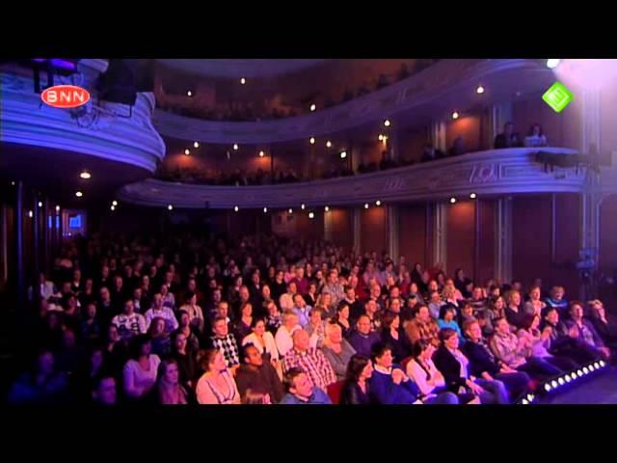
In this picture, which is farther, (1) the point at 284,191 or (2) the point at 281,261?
(1) the point at 284,191

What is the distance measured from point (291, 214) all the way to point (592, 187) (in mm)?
12140

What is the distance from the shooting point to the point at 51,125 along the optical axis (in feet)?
16.1

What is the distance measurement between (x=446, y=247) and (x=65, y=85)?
1146cm

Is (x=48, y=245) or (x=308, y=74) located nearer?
(x=48, y=245)

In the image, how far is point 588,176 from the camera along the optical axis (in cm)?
1034

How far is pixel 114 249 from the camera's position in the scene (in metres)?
11.9

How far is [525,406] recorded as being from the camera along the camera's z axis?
4105 millimetres

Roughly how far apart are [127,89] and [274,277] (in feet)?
14.2

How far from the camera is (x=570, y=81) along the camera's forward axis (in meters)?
10.8

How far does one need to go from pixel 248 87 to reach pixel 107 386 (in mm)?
18554

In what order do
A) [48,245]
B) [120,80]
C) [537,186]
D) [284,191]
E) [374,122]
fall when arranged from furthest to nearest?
[284,191] → [374,122] → [48,245] → [537,186] → [120,80]

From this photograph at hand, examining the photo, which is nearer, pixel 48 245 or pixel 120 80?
pixel 120 80

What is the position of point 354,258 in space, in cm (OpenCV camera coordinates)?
(132, 76, 1313)

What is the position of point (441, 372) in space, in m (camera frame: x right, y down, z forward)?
(1.42, 1.52, 4.90)

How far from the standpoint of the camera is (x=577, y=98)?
1078 centimetres

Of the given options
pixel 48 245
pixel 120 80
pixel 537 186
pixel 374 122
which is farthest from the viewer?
pixel 374 122

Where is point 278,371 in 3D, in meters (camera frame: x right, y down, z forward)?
(-0.31, 1.44, 4.69)

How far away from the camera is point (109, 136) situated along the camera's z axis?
561 cm

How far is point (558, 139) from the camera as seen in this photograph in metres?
11.1

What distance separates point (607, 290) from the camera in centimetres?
1010

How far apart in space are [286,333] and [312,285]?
2593 millimetres

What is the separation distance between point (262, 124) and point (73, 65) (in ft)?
46.0
